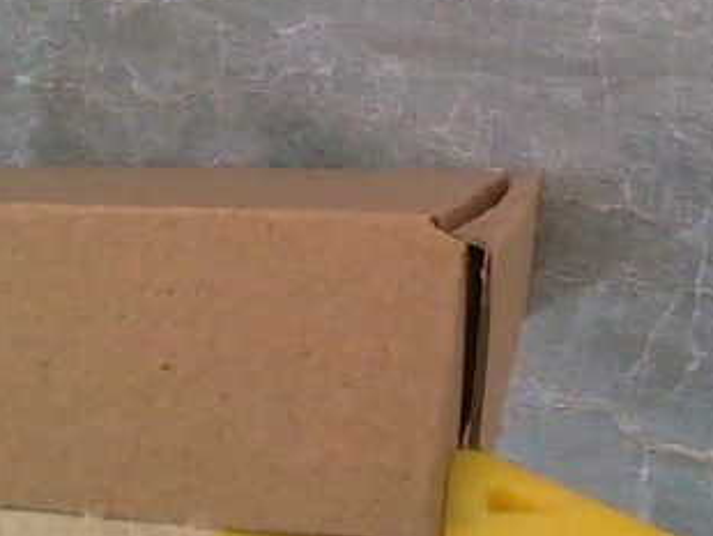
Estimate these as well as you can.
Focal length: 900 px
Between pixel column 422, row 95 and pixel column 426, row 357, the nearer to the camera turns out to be pixel column 426, row 357.
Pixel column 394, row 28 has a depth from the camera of 241 mm.
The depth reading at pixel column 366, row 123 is 247 mm.
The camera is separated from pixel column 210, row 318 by 103 mm.
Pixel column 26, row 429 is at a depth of 101 mm.
